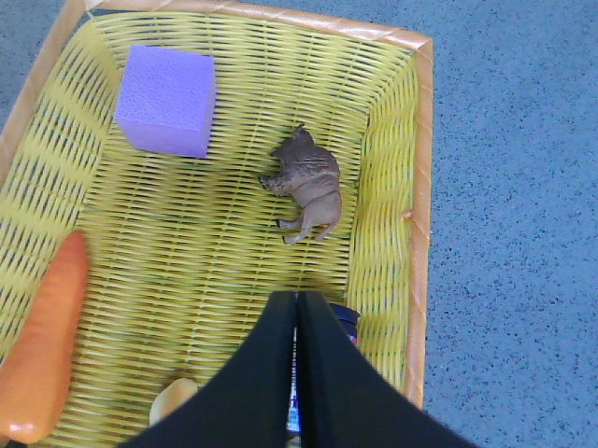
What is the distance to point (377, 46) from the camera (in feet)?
1.204

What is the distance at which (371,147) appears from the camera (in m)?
0.379

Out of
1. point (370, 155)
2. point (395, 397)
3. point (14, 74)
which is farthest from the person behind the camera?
point (14, 74)

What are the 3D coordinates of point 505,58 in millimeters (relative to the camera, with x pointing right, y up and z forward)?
(197, 146, 436)

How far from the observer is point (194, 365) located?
325 millimetres

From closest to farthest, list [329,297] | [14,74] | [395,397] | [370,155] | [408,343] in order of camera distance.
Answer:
1. [395,397]
2. [408,343]
3. [329,297]
4. [370,155]
5. [14,74]

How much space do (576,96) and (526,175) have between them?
4.00 inches

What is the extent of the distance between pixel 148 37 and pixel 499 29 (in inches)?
12.81

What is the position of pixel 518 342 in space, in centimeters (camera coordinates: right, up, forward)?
(16.7, -9.7, 34.9)

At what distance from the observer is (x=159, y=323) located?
0.334 m

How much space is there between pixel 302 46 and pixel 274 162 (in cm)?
9.6

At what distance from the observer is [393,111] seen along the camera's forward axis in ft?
1.206

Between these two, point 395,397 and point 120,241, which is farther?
point 120,241

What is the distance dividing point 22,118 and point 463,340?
0.352 metres

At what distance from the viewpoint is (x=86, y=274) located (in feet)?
1.085

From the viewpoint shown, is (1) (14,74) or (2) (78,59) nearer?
(2) (78,59)

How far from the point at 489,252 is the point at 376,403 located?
33.7 centimetres

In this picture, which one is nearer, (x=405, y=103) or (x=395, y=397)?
(x=395, y=397)

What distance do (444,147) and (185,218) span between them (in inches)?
8.98

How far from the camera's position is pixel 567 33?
0.450 metres

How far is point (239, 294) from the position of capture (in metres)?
0.344

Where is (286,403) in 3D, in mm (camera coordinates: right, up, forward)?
(-2, -32, 78)

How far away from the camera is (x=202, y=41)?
1.227ft
